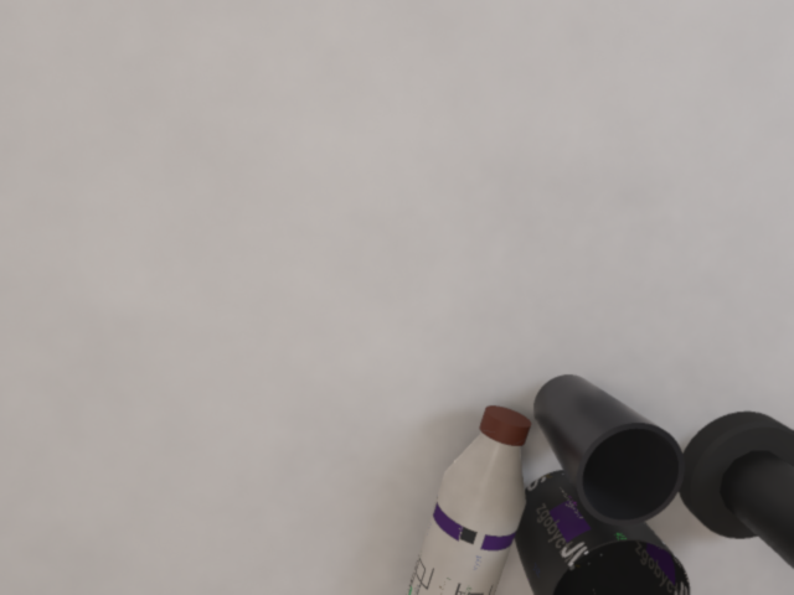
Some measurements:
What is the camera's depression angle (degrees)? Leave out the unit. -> 76
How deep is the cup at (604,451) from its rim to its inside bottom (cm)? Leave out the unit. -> 9.2
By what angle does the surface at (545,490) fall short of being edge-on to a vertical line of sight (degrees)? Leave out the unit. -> 6
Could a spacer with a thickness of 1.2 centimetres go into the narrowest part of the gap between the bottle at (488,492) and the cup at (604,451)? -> nope
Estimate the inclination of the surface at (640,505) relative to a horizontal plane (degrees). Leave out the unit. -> 86
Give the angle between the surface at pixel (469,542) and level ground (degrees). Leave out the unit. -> 19
